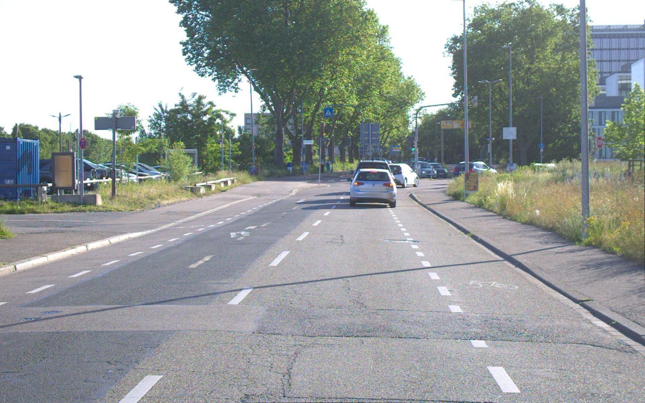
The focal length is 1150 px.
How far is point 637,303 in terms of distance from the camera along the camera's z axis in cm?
1259

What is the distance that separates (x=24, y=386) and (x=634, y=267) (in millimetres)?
10704

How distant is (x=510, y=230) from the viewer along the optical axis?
24.7 meters

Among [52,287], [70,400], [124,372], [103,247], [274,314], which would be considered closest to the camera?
[70,400]

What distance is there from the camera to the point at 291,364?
28.5ft

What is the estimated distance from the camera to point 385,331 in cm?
1034

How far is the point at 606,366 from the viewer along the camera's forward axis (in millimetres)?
8940

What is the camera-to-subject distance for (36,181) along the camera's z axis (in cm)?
4093

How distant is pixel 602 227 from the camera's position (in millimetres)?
20965

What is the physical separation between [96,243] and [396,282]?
977 cm

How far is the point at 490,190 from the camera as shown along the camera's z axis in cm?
4250

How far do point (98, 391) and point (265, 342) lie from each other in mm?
2404

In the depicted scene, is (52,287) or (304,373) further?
(52,287)

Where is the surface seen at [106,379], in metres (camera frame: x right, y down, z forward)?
(-1.49, 1.26, 8.02)

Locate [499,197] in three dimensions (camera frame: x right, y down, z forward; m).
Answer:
(6.15, 0.01, 39.59)

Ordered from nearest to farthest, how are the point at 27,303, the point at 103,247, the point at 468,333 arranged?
1. the point at 468,333
2. the point at 27,303
3. the point at 103,247

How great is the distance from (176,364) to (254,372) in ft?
2.22

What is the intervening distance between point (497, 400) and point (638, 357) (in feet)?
7.90

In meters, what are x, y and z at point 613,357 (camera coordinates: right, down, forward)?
(2.38, 1.29, 9.34)

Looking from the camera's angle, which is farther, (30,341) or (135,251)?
(135,251)

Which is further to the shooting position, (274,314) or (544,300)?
(544,300)

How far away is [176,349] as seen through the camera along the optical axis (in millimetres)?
9249

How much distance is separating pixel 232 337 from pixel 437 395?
278 centimetres
